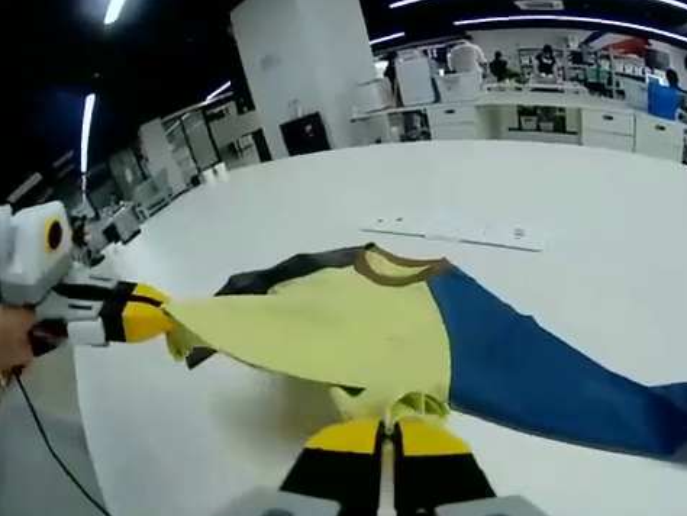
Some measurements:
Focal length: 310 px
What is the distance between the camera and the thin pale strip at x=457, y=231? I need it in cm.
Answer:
43.4
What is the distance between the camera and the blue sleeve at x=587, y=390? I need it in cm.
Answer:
16.8
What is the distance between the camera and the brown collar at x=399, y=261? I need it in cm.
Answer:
40.8
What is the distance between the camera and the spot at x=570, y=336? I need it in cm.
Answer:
22.2
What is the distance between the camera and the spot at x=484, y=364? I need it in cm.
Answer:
22.9
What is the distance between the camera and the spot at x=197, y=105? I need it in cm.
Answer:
522.6
